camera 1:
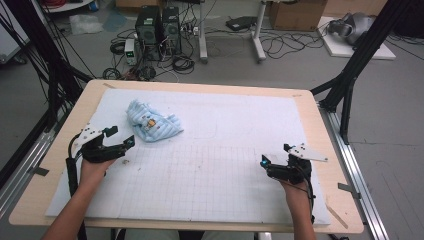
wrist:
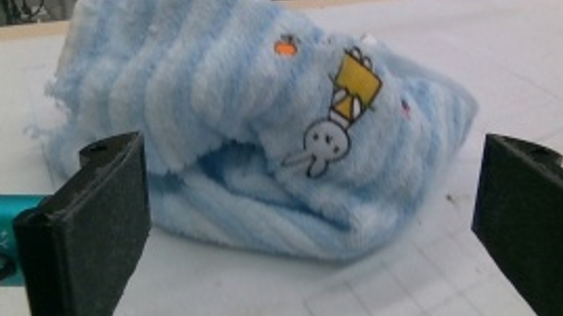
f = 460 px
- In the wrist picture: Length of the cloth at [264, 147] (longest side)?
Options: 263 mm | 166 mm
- 166 mm
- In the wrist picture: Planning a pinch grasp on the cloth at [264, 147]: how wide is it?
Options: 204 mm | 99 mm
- 99 mm
